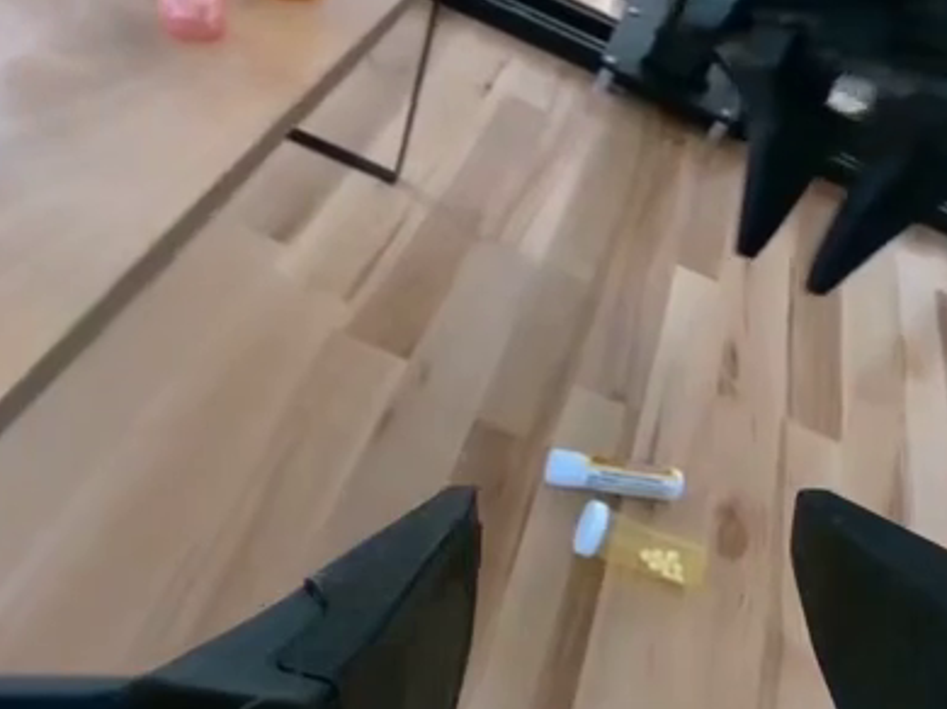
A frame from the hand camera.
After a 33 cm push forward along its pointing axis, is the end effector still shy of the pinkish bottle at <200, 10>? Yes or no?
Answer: no
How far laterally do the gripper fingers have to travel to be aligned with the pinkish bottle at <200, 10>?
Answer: left: 15.5 cm
